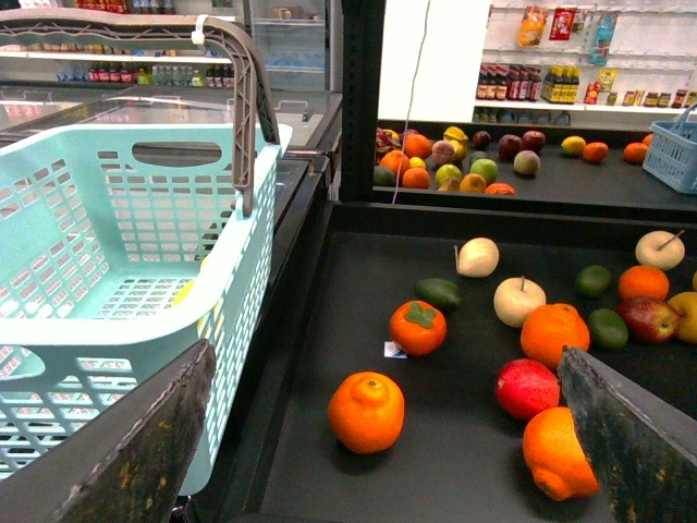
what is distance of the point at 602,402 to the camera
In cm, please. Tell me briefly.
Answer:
The point at 602,402 appears at a camera distance of 8.6 centimetres.
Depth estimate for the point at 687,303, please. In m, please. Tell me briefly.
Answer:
The point at 687,303 appears at a camera distance of 0.716 metres.
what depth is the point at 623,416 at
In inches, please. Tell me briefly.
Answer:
Relative to the camera, the point at 623,416 sits at a depth of 3.2 inches.
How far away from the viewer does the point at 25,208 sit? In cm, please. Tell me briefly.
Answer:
The point at 25,208 sits 42.9 centimetres from the camera.
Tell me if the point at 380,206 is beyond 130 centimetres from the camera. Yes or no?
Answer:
No
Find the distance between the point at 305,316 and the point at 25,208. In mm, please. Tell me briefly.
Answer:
Taking depth into account, the point at 305,316 and the point at 25,208 are 389 millimetres apart.
